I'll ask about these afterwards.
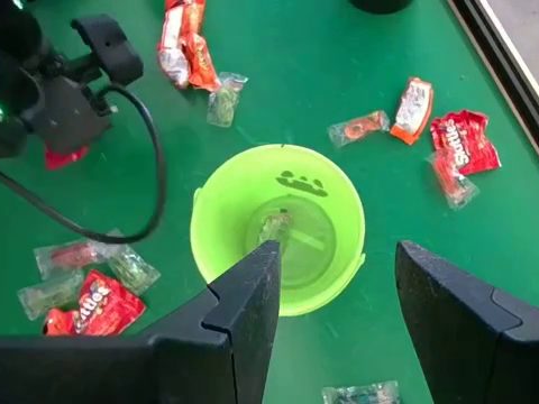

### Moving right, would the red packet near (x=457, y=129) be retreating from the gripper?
Yes

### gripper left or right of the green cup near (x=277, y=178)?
Right

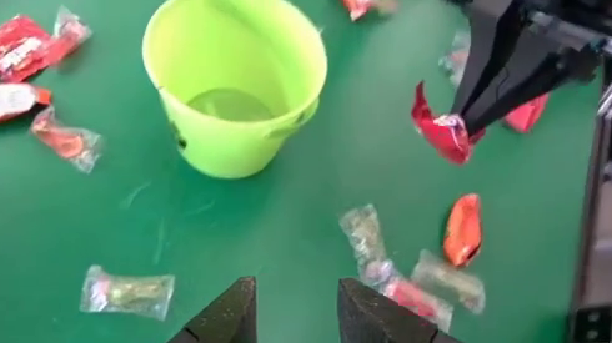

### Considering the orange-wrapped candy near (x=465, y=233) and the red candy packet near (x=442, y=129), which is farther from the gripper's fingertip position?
The orange-wrapped candy

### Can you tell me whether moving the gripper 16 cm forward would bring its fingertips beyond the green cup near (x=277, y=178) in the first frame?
No

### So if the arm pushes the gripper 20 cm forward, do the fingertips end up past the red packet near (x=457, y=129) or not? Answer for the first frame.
No

